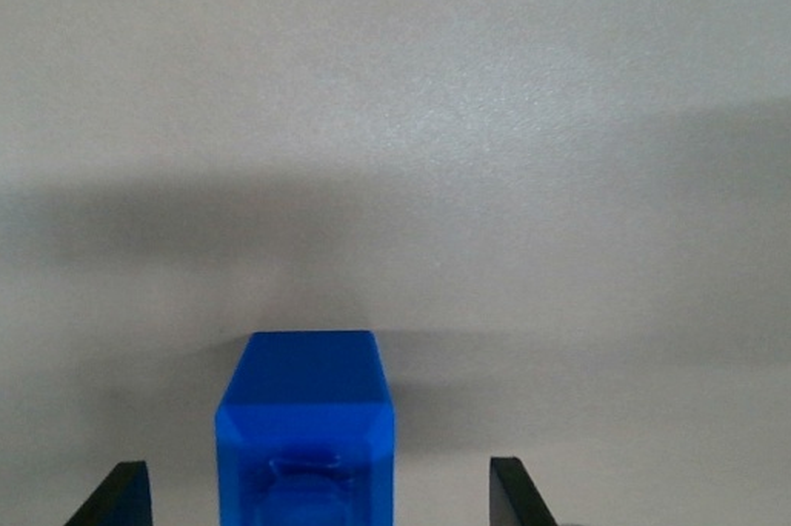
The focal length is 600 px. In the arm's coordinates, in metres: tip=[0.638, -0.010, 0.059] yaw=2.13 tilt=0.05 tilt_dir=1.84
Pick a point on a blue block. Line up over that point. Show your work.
Blue block: at (305, 425)
Going straight down, the gripper lands at: (325, 456)
Error right in the picture: about -0.005 m
Error up in the picture: about 0.011 m
Picture right, in the arm's axes = (cos(yaw), sin(yaw)) = (cos(2.13), sin(2.13)) = (-0.531, 0.848)
Picture up, in the arm's axes = (-sin(yaw), cos(yaw)) = (-0.848, -0.531)
Move = error right * picture right + error up * picture up = -0.005 * (-0.531, 0.848) + 0.011 * (-0.848, -0.531) = (-0.007, -0.010) m
New position = tip + move = (0.638, -0.010) + (-0.007, -0.010) = (0.631, -0.020) m
Length of the move = sqrt((-0.007)^2 + (-0.010)^2) = 0.012 m
Lined up to begin with (within 0.02 m)? 0.012 < 0.02, so yes
